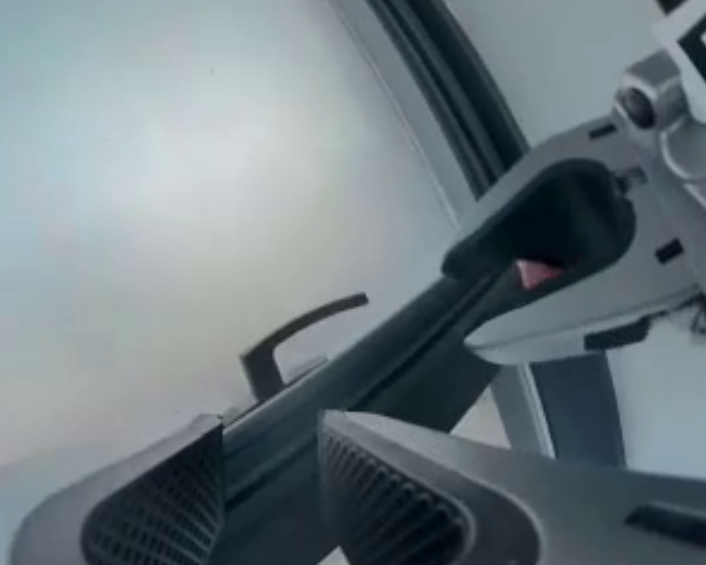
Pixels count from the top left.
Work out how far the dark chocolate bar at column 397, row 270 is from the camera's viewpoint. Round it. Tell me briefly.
No dark chocolate bar in view, so I can't say.
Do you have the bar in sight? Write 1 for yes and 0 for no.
1
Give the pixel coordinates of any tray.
I'd need a view that shows the tray, and this one doesn't.
